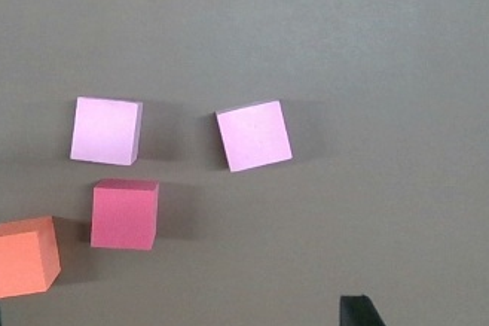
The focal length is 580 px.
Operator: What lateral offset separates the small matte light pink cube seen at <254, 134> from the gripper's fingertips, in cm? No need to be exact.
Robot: right 6 centimeters
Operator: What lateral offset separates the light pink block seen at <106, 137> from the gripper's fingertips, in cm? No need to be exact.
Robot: left 9 centimeters
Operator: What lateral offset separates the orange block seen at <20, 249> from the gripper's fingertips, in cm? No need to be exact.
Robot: left 17 centimeters
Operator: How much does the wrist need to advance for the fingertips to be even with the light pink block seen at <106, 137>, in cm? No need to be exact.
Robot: 40 centimeters
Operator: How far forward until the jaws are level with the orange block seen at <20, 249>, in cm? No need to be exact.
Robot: 39 centimeters
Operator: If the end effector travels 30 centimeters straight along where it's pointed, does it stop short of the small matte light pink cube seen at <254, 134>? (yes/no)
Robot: yes
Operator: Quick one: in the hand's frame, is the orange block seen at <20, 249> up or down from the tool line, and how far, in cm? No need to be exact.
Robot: down 14 centimeters
